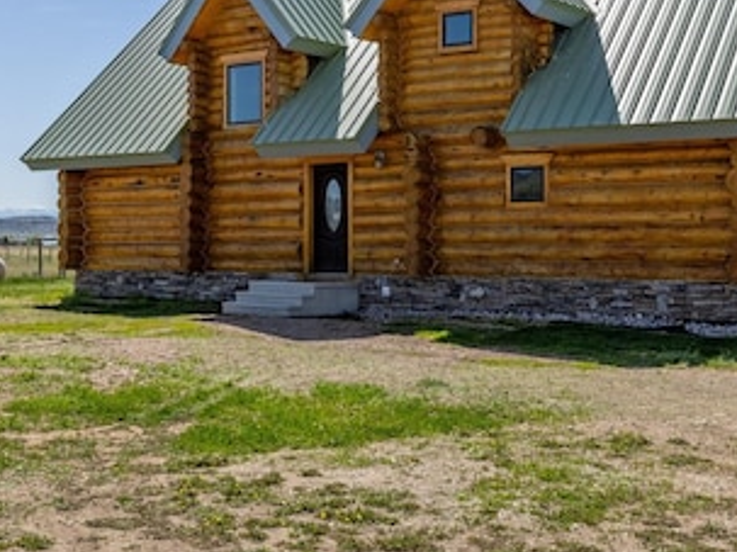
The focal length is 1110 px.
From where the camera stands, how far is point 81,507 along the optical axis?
8.08 meters

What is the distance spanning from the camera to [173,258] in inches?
1059

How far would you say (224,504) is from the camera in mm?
8092

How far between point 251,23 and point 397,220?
6.19 metres

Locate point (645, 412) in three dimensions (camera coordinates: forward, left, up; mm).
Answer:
(11405, -2859, -1403)

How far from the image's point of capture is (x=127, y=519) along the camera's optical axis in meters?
7.75

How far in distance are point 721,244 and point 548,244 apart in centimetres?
329

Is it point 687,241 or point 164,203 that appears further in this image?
point 164,203

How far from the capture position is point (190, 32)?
25.7 m

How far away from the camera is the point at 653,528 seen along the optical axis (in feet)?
23.8

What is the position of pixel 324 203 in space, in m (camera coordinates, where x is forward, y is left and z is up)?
(24.51, 0.95, 1.61)

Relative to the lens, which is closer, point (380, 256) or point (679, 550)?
point (679, 550)

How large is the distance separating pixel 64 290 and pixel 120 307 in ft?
17.2

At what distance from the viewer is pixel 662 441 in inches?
391

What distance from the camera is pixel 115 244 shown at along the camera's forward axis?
28.2 metres

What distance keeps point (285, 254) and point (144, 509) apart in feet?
55.7

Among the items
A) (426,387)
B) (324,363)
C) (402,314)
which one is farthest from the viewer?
(402,314)

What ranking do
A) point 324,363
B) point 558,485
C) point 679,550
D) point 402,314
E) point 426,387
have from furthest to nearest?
point 402,314 > point 324,363 > point 426,387 > point 558,485 > point 679,550

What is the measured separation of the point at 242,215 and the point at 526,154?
25.5 feet

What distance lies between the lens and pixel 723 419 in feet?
36.0

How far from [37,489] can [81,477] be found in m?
0.43

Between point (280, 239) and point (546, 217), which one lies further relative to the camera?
point (280, 239)

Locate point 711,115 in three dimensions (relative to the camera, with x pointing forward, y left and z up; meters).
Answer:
(17.53, -5.54, 2.59)
